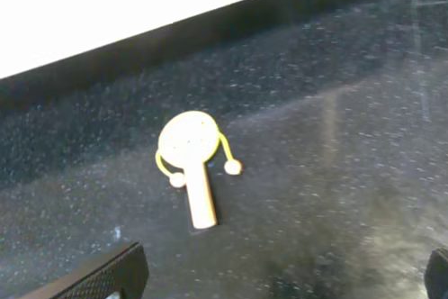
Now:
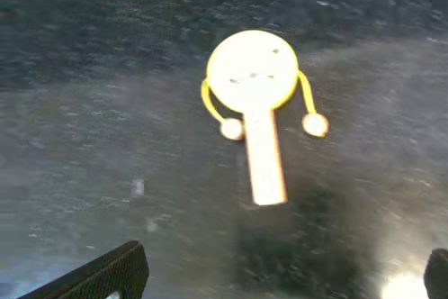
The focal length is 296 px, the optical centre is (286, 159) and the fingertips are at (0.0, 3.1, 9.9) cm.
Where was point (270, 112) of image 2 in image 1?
[202, 164]
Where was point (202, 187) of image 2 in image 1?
[162, 225]
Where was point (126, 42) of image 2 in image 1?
[104, 133]
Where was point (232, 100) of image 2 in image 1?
[175, 160]
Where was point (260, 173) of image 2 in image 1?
[196, 206]
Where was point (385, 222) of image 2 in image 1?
[290, 227]
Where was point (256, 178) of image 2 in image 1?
[194, 210]
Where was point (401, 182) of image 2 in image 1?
[298, 197]
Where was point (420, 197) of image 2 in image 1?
[311, 205]
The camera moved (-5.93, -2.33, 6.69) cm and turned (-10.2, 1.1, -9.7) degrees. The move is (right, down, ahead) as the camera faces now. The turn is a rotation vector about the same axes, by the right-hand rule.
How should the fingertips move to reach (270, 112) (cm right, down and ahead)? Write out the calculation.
Match in image 1: (202, 164)
Lens distortion: small
Corrected for the turn = (202, 164) rotated by (10.2, -1.1, 9.7) degrees = (199, 96)
Disparity in x = 199 − 270 = -71 px
Pixels from centre = 199 − 286 = -87 px
Depth = (focal length × move right − pixels from centre × move ahead) / disparity = (296 × (-5.93) − (-87) × 6.69) / (-71) = (-1755.28 − (-582.03)) / (-71) = -1173.25 / (-71) = 16.5 cm
Right of the camera = (x − centre x) × depth / focal length = (270 − 286) × 16.5 / 296 = -0.9 cm
Down from the camera = (y − centre y) × depth / focal length = (112 − 159) × 16.5 / 296 = -2.6 cm
From the fingertips = (right, down, depth) − fingertips = (-0.9, -2.6, 16.5) − (0.0, 3.1, 9.9) = (-0.9, -5.7, 6.6) cm
Between the fingers? no
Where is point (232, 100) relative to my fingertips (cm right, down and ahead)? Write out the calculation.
Match in image 1: (175, 160)
Lens distortion: small
Corrected for the turn = (175, 160) rotated by (10.2, -1.1, 9.7) degrees = (172, 87)
Disparity in x = 172 − 232 = -60 px
Pixels from centre = 172 − 286 = -114 px
Depth = (focal length × move right − pixels from centre × move ahead) / disparity = (296 × (-5.93) − (-114) × 6.69) / (-60) = (-1755.28 − (-762.66)) / (-60) = -992.62 / (-60) = 16.5 cm
Right of the camera = (x − centre x) × depth / focal length = (232 − 286) × 16.5 / 296 = -3.0 cm
Down from the camera = (y − centre y) × depth / focal length = (100 − 159) × 16.5 / 296 = -3.3 cm
From the fingertips = (right, down, depth) − fingertips = (-3.0, -3.3, 16.5) − (0.0, 3.1, 9.9) = (-3.0, -6.4, 6.6) cm
Between the fingers? no
